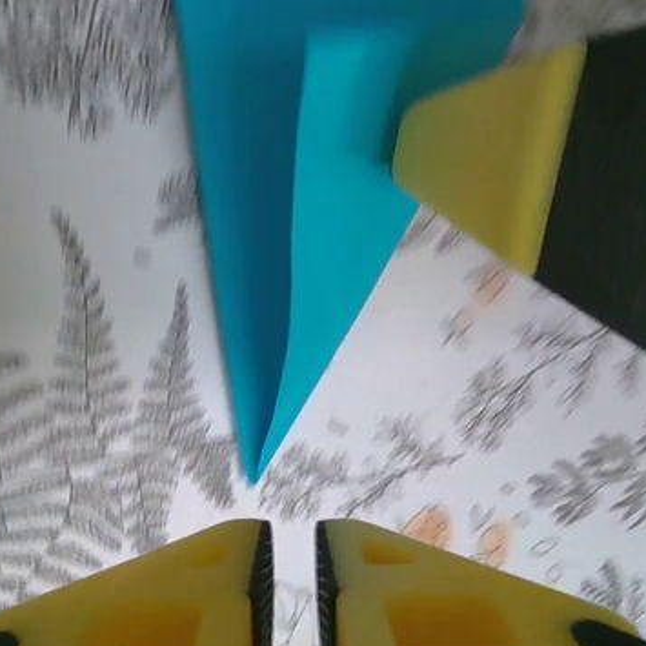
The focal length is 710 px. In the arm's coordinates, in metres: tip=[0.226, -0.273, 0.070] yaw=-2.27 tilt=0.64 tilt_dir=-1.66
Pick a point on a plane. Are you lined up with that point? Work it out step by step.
Plane: at (293, 217)
Spot straight below the gripper: (144, 438)
Offset right in the picture ≈ 0.031 m
Offset up in the picture ≈ 0.043 m
Picture right, in the arm's axes = (cos(yaw), sin(yaw)) = (cos(-2.27), sin(-2.27)) = (-0.644, -0.765)
Picture up, in the arm's axes = (-sin(yaw), cos(yaw)) = (0.765, -0.644)
Move = offset right * picture right + offset up * picture up = 0.031 * (-0.644, -0.765) + 0.043 * (0.765, -0.644) = (0.013, -0.051) m
Target = tip + move = (0.226, -0.273) + (0.013, -0.051) = (0.239, -0.324) m
Length of the move = sqrt(0.013^2 + (-0.051)^2) = 0.053 m
Lined up (within 0.02 m)? 0.053 >= 0.02, so no
